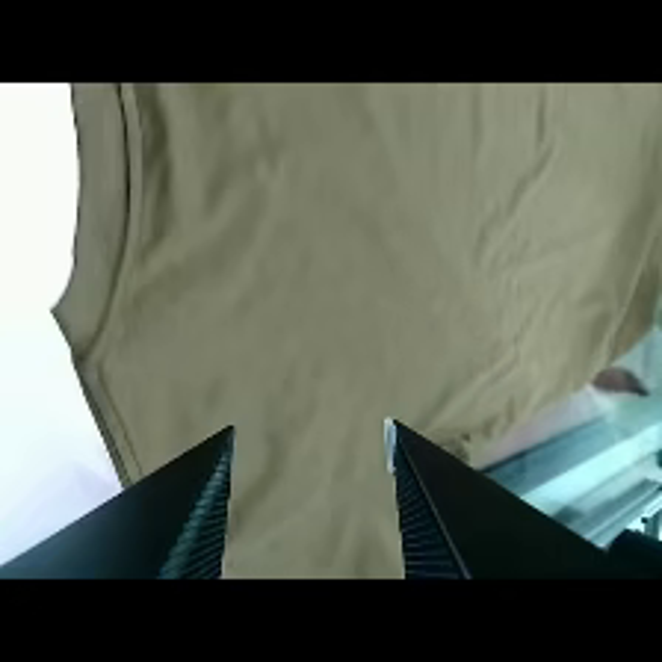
> What is the depth value of pixel 258,166?
Options: 36.3 centimetres | 74.3 centimetres | 152.3 centimetres
36.3 centimetres
> Which is farther from the spot the photo was taken from, pixel 317,435 or pixel 63,308?
Options: pixel 317,435 | pixel 63,308
pixel 317,435
> Can you tell how far pixel 477,317 is from the camera?
Options: 31.2 centimetres | 54.5 centimetres
54.5 centimetres
> Depth reading at pixel 409,356?
Options: 49.0 centimetres | 86.0 centimetres
49.0 centimetres
> Does the gap between the lens and pixel 302,164 exceed 100 centimetres?
Options: No | Yes
No
> Tell me how far into the scene pixel 447,403 sits, measured from the camera.
Options: 53.7 centimetres | 80.2 centimetres | 24.1 centimetres | 36.0 centimetres
53.7 centimetres
